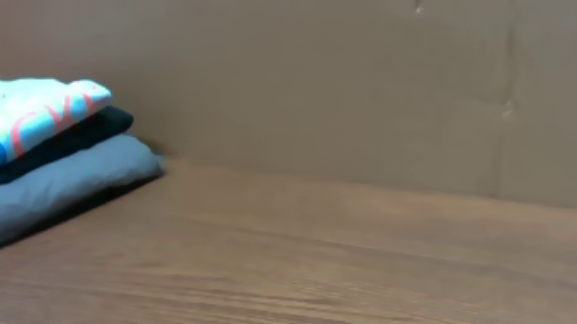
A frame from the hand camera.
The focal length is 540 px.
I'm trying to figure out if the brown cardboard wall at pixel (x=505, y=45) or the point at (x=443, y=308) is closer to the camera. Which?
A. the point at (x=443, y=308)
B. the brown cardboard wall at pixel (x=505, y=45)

A. the point at (x=443, y=308)

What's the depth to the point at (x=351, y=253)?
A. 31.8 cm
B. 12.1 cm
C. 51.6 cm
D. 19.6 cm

C. 51.6 cm

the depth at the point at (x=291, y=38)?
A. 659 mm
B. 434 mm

A. 659 mm

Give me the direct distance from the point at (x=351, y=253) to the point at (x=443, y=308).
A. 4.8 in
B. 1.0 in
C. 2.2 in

A. 4.8 in

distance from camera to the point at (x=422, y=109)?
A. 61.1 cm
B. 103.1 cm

A. 61.1 cm

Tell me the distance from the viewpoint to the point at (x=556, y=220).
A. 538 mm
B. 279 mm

A. 538 mm

